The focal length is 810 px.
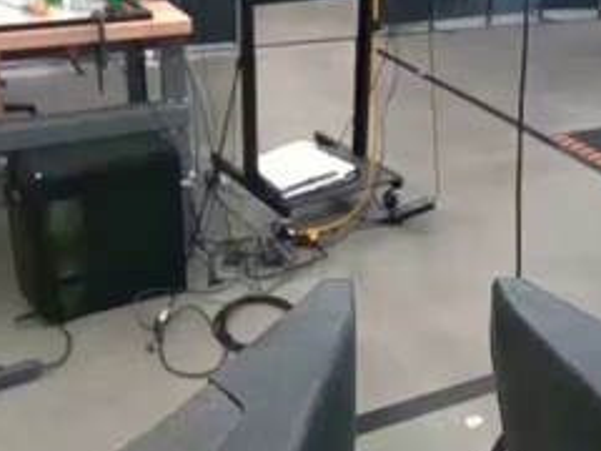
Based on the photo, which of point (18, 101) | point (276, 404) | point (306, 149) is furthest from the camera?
point (306, 149)

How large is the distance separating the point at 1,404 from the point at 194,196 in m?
0.893

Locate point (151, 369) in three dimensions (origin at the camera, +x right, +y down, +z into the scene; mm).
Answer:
(-404, 392, 2278)

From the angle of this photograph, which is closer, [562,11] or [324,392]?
[324,392]

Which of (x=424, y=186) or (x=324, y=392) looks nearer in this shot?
(x=324, y=392)

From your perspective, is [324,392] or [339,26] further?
[339,26]

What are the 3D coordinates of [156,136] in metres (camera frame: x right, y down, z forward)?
(-0.435, -0.274, 2.502)

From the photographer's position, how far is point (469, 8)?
17.772 feet

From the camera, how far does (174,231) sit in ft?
8.353

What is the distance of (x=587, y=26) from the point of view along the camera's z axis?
5.700m

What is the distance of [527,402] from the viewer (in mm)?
93

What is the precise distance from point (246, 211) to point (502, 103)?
1826 millimetres

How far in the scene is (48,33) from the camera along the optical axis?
2331 millimetres

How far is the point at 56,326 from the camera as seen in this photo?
2467 millimetres

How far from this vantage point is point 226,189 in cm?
324.5

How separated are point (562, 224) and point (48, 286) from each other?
1851 mm

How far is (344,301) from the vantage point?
9.7 centimetres

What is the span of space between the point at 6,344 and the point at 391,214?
1.398 m

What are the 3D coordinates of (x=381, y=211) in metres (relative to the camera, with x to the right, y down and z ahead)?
(0.312, -0.055, 3.060)

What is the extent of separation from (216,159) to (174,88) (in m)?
0.591

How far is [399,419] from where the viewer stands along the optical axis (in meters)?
2.081

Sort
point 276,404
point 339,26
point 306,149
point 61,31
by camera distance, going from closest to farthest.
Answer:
point 276,404 → point 61,31 → point 306,149 → point 339,26

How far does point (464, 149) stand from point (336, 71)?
44.25 inches
